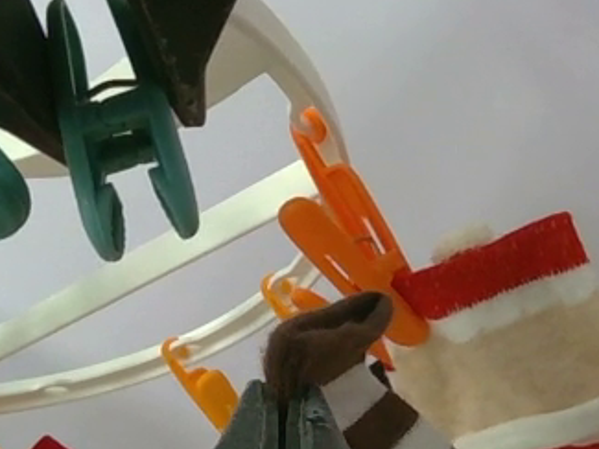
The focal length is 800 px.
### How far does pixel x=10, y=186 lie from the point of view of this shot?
155 millimetres, roughly.

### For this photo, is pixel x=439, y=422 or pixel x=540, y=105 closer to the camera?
Pixel x=439, y=422 is in front.

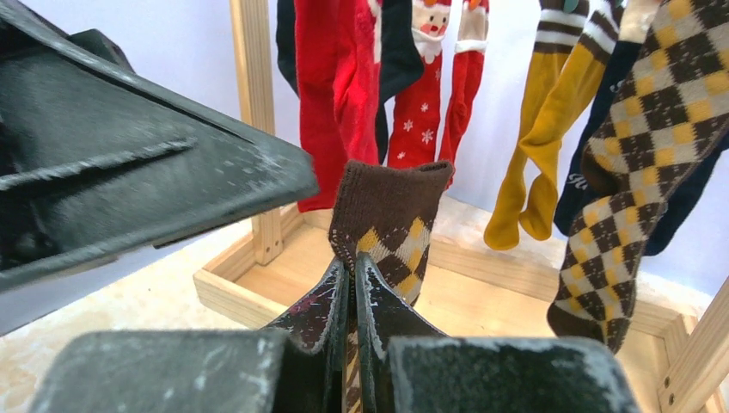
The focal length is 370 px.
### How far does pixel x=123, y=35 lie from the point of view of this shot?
484 millimetres, roughly.

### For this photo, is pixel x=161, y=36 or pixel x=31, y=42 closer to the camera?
Pixel x=31, y=42 is in front.

